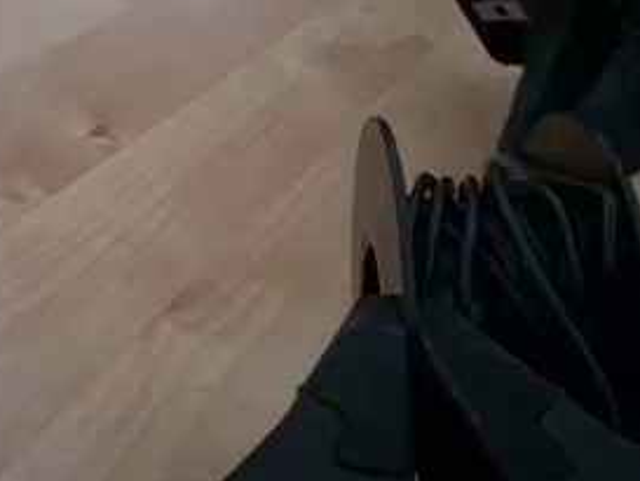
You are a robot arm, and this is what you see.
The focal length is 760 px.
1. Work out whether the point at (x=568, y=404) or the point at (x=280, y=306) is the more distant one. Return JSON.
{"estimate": "point at (x=280, y=306)"}
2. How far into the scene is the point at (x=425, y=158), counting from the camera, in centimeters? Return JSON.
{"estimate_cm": 27.0}
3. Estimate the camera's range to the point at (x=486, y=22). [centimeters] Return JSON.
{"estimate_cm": 29.5}
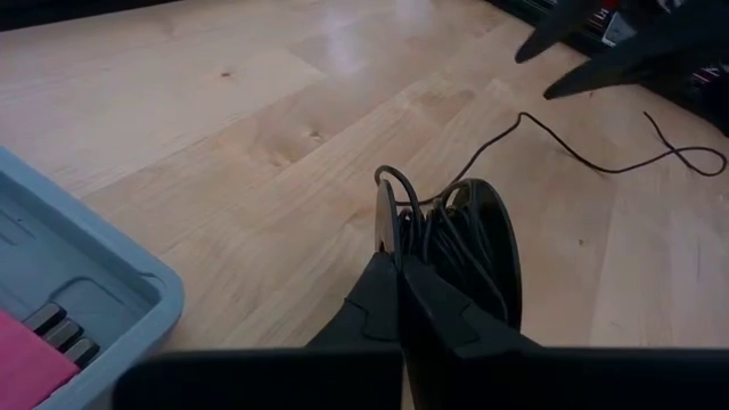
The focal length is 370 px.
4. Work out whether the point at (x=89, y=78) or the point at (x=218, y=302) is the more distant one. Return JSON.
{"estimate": "point at (x=89, y=78)"}
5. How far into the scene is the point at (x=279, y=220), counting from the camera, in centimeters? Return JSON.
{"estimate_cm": 17.4}
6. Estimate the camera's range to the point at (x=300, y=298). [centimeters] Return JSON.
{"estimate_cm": 15.2}
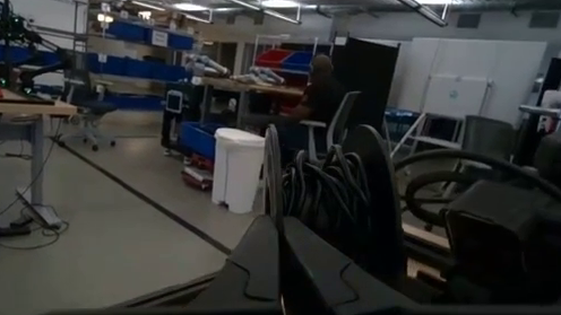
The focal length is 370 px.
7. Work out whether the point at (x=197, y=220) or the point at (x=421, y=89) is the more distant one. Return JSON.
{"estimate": "point at (x=421, y=89)"}
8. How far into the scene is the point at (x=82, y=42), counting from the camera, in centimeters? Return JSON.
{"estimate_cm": 495.5}
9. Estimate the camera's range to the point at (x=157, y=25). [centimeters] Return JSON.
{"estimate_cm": 532.3}
